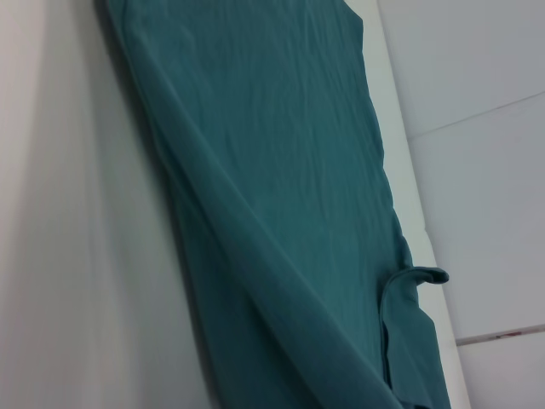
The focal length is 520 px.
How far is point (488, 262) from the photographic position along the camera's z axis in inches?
33.33

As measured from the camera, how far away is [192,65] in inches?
11.53

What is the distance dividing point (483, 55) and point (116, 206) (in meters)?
0.895

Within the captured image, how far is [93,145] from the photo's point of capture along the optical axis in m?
0.211

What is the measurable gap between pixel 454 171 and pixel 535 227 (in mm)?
162

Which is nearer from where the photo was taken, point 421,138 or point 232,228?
point 232,228

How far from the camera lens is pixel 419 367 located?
0.520m

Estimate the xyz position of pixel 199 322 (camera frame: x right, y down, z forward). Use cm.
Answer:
(-3.1, 5.3, 24.1)

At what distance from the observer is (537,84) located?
2.863ft

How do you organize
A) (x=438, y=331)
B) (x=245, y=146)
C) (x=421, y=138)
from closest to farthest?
(x=245, y=146) → (x=438, y=331) → (x=421, y=138)

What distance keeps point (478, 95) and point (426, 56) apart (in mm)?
141

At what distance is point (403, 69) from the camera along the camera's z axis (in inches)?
40.58

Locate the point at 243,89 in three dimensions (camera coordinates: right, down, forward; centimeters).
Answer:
(-1.6, -8.0, 35.1)

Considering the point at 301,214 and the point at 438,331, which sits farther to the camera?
the point at 438,331

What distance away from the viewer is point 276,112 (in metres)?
0.396

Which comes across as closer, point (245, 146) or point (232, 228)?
point (232, 228)

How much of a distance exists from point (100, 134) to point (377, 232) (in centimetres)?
39.7

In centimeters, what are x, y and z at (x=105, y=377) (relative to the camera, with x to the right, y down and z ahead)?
(-5.7, 6.0, 18.4)

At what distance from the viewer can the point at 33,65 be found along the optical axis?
0.636 ft

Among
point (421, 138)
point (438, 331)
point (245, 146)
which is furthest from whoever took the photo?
point (421, 138)

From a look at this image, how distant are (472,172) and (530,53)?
22.5 cm

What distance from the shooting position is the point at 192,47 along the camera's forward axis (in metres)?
0.300

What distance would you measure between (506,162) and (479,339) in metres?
0.294
